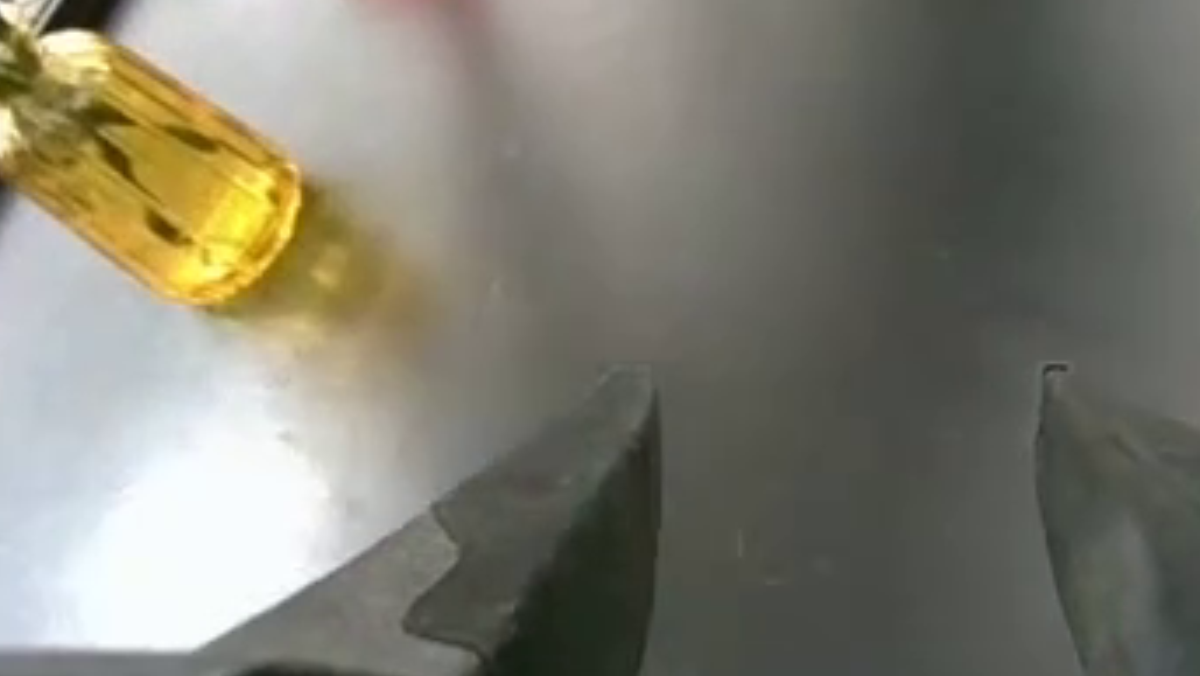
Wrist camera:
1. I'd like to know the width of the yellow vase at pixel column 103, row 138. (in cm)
Probably around 5.8 cm.
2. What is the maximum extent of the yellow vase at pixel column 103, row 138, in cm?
It's about 9.3 cm long.
